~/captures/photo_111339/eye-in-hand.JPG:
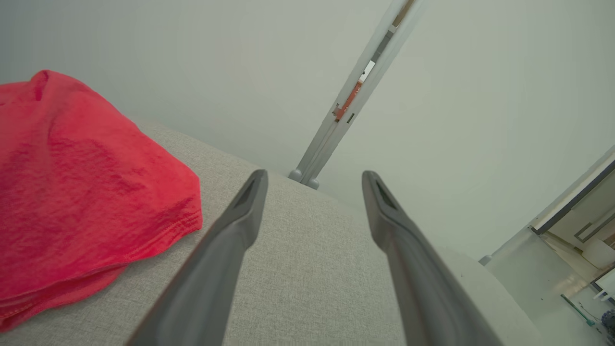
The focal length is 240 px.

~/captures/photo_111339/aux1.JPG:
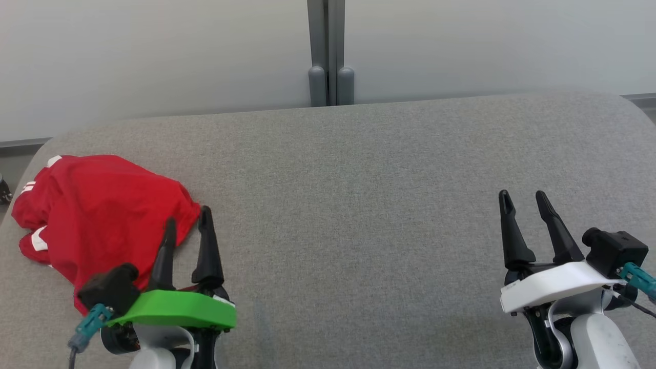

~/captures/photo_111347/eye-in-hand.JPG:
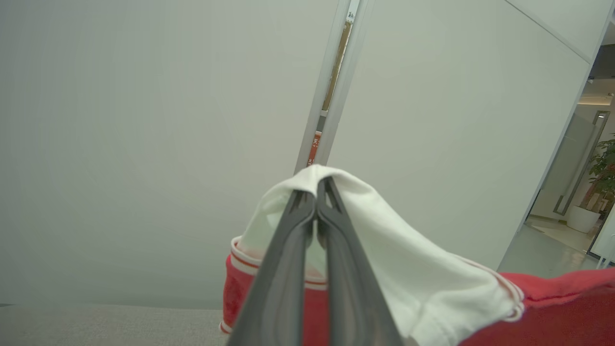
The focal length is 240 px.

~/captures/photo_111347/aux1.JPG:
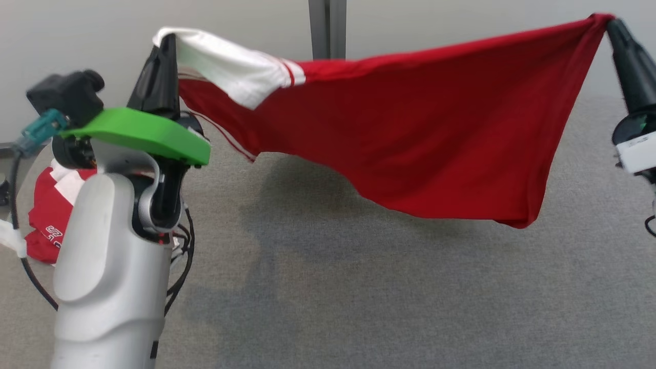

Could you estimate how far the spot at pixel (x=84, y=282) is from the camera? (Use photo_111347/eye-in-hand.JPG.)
59.2 cm
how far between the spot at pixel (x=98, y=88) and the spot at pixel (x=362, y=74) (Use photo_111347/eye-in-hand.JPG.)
63.1 cm
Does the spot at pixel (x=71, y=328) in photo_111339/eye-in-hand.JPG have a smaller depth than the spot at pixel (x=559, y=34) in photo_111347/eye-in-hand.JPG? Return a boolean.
True
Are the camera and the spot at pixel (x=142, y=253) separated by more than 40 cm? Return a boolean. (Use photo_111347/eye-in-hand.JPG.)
True
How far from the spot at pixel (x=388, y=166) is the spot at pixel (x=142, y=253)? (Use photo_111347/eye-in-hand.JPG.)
74.1 cm
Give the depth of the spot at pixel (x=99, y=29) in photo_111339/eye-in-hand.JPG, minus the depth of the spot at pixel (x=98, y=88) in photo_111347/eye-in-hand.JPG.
8.4 cm
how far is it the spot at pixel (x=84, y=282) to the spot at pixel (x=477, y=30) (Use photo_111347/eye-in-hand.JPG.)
132.6 cm
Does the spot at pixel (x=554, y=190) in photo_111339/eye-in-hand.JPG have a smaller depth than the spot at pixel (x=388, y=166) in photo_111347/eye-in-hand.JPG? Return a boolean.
False
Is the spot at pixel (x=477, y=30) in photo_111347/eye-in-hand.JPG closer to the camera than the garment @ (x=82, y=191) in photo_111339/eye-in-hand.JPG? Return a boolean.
False
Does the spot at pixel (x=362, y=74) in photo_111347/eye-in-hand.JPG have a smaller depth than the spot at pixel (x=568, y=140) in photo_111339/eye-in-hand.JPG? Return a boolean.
True
